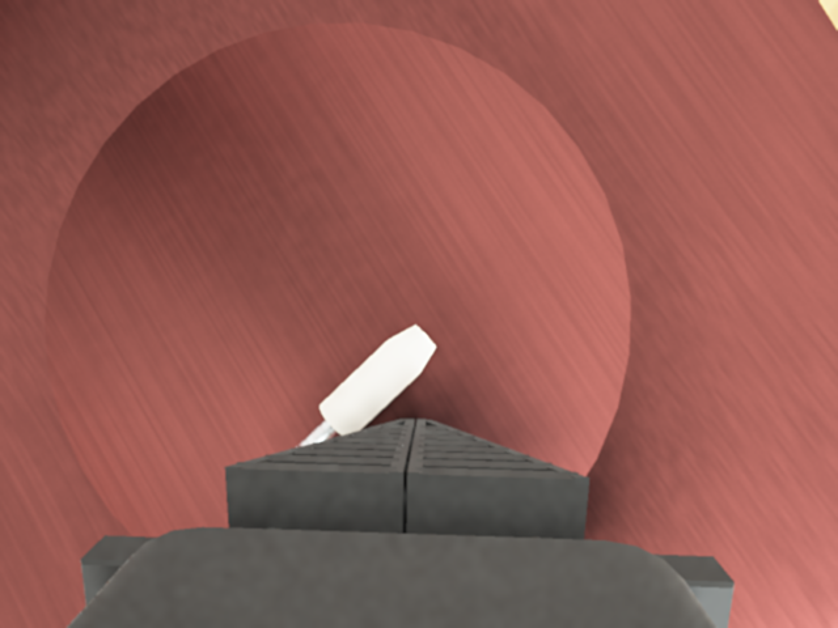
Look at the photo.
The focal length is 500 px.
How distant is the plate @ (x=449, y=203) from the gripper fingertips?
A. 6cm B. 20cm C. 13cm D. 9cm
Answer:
A
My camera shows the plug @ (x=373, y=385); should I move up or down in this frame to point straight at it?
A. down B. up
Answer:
B
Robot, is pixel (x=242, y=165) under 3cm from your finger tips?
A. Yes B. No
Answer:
B
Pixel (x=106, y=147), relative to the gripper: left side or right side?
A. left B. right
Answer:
A
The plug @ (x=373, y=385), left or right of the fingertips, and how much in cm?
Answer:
Left by 1cm.
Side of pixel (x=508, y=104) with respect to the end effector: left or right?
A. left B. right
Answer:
B
